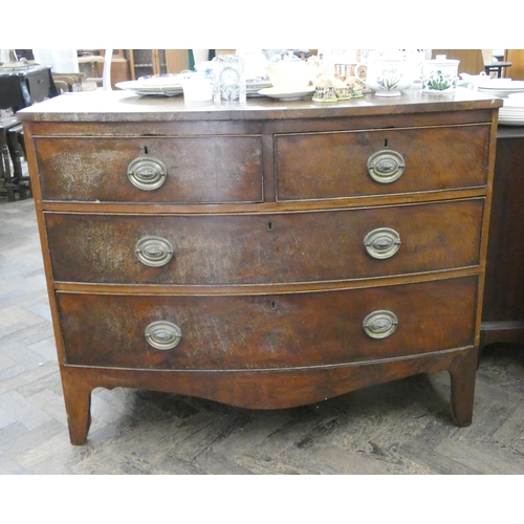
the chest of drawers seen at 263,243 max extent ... 112 centimetres
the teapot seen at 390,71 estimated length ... 17 centimetres
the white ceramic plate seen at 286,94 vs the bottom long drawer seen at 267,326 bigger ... the bottom long drawer
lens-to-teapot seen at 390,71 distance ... 234 centimetres
